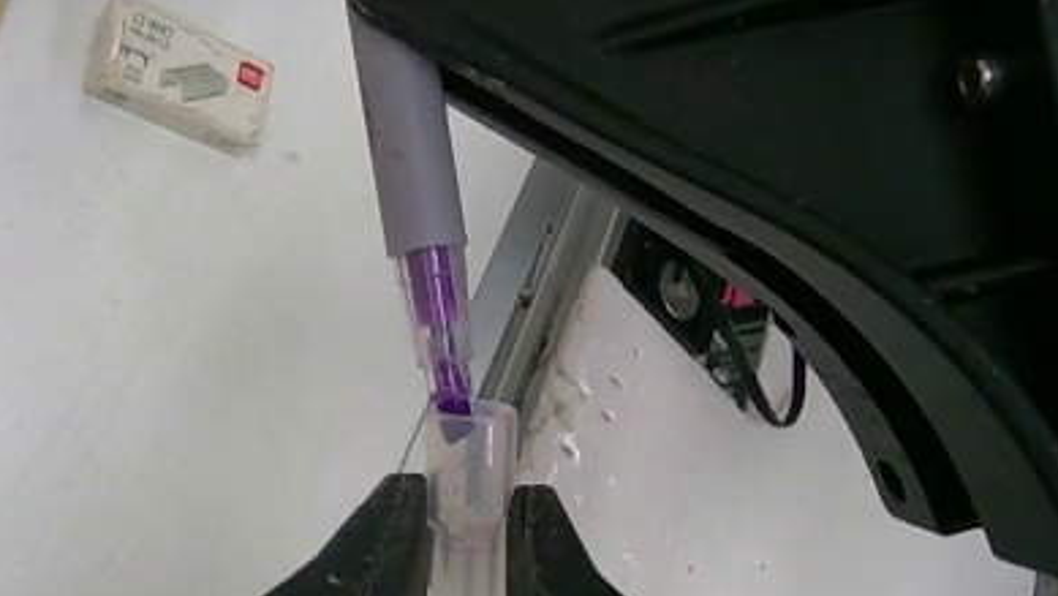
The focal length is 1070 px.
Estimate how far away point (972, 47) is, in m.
0.126
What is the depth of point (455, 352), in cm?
14.2
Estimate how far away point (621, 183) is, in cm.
15.1
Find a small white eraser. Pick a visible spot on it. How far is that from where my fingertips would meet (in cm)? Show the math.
Where the fingertips would meet: at (464, 502), depth ≈ 14.9 cm
Small white eraser: at (161, 66), depth ≈ 32.5 cm
Ahead = object depth - fingertip depth = 32.5 - 14.9 = 17.6 cm
Right of the fingertips ≈ -9.9 cm
Down from the fingertips ≈ -11.3 cm
Total distance = sqrt(ahead^2 + right^2 + down^2) = sqrt(17.6^2 + (-9.9)^2 + (-11.3)^2) = 23.1 cm
